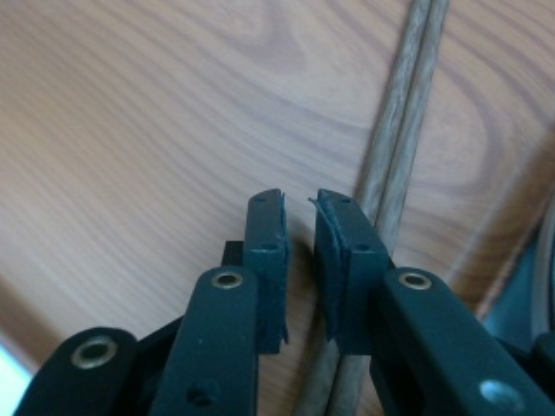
- Depth to the chopsticks @ x=406, y=111, please.
- 12.9 centimeters.
- Depth to the spot at x=422, y=351, please.
- 5.5 centimeters.
- Depth to the spot at x=314, y=245, please.
- 9.9 centimeters.
